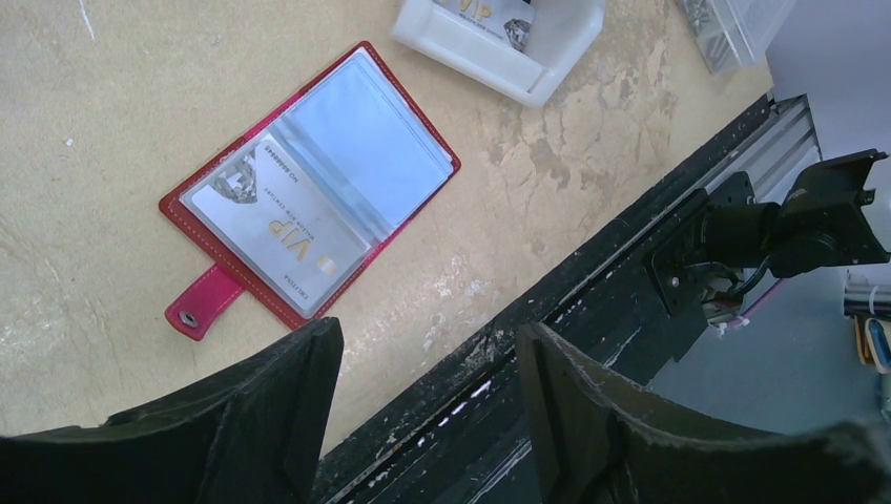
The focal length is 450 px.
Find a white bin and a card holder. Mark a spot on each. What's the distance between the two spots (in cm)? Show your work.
White bin: pixel (524, 74), depth ≈ 30.4 cm
Card holder: pixel (298, 204), depth ≈ 25.9 cm
Gap across the image ≈ 16.6 cm
Depth gap = 30.4 - 25.9 = 4.5 cm
Distance = sqrt(gap across the image^2 + depth gap^2) = sqrt(16.6^2 + 4.5^2) = 17.2 cm
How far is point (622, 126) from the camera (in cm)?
41.8
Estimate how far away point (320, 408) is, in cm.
12.8
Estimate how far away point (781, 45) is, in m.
0.578
